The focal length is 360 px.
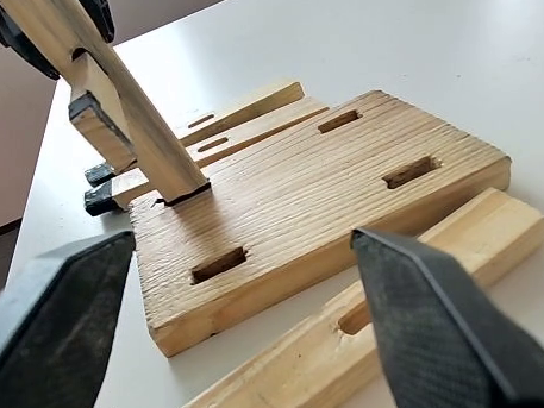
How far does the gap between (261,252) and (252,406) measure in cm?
7.6

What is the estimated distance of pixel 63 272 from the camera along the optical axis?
67mm

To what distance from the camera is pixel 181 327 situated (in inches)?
7.11

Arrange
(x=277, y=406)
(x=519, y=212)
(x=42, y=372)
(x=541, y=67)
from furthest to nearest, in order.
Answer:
(x=541, y=67) > (x=519, y=212) > (x=277, y=406) > (x=42, y=372)

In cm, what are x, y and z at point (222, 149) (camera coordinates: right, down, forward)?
(-4.2, -4.5, 29.8)

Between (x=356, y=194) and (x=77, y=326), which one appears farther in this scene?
(x=356, y=194)

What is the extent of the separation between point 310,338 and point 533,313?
106mm

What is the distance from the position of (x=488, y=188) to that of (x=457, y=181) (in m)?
0.018

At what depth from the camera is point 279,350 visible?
0.518 feet

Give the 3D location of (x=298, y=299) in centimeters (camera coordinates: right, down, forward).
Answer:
(1.4, 5.1, 19.3)

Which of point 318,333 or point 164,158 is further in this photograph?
point 164,158

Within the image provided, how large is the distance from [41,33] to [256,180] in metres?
0.147

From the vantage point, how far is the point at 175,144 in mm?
237

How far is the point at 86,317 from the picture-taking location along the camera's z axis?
72mm

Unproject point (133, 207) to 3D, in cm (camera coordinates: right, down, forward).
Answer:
(-10.4, 0.3, 26.9)

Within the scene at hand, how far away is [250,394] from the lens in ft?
0.484

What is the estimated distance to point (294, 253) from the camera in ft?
0.622

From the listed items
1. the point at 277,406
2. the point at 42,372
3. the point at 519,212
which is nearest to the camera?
the point at 42,372

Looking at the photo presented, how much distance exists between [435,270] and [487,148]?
17.6 cm

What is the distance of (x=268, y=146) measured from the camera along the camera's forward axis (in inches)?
10.95

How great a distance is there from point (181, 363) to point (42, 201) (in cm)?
28.6

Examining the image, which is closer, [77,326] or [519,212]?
[77,326]

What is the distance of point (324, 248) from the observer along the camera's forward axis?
0.189m
